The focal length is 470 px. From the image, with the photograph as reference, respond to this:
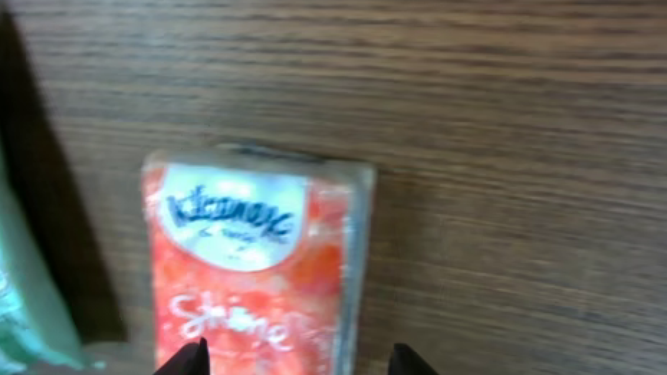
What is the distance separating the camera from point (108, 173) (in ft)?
0.471

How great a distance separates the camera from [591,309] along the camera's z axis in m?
0.122

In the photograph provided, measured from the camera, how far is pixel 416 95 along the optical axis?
11.8 cm

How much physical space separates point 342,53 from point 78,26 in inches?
3.17

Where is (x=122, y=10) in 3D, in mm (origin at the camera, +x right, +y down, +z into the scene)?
(-60, -50, 129)

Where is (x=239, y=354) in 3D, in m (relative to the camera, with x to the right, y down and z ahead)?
(-0.024, 0.043, 0.118)

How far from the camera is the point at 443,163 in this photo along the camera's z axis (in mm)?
121

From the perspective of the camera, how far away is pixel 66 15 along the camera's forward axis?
133mm

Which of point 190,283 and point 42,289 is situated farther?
point 42,289

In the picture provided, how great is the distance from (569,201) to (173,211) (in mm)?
96

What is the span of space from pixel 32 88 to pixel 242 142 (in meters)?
0.074

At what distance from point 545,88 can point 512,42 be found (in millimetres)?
13

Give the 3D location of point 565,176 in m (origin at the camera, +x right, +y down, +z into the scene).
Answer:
(0.055, -0.003, 0.115)

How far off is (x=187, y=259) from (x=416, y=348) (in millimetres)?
70

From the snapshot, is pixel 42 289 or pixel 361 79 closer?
pixel 361 79

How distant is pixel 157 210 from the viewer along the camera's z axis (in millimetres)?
113

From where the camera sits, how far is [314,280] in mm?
107

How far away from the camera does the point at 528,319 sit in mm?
126

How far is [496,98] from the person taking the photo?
0.114 metres

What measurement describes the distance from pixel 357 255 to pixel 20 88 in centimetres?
12.1
